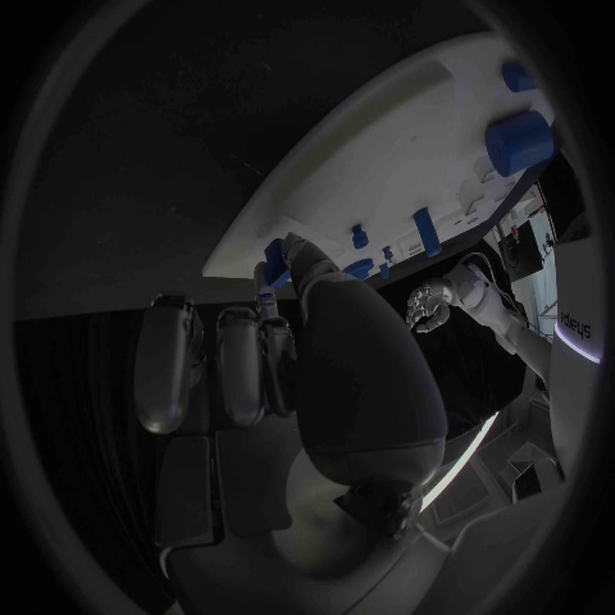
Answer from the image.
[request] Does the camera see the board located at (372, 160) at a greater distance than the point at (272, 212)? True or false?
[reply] False
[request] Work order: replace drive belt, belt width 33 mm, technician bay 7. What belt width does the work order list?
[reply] The work order lists a belt width of 33 mm.
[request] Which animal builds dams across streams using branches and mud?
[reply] The beaver
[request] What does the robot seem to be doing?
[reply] Picking up or placing a small object
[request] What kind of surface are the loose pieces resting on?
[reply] A pale, smooth board or tabletop
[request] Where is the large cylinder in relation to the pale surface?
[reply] The large cylinder is on the pale surface.
